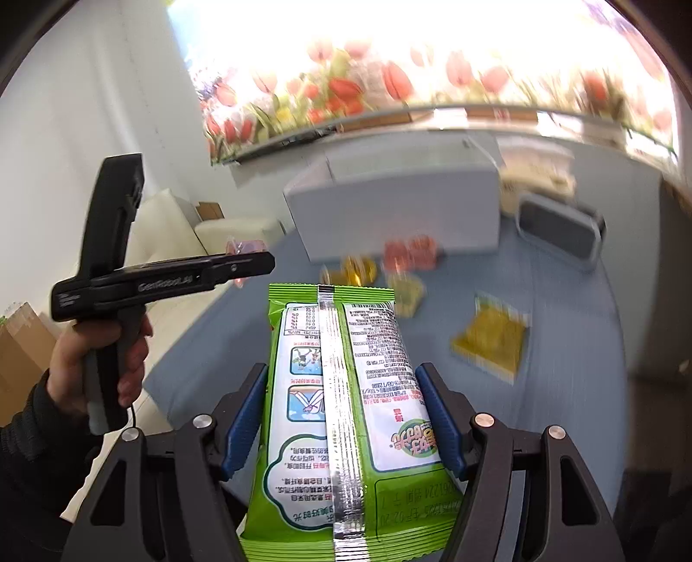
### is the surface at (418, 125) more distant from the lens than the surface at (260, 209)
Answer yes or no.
No.

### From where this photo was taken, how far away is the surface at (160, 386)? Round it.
About 0.30 meters.

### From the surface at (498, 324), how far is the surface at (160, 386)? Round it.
About 0.43 meters.

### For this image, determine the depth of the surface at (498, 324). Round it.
About 0.22 meters.

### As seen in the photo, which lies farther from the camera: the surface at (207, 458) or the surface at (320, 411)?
The surface at (320, 411).

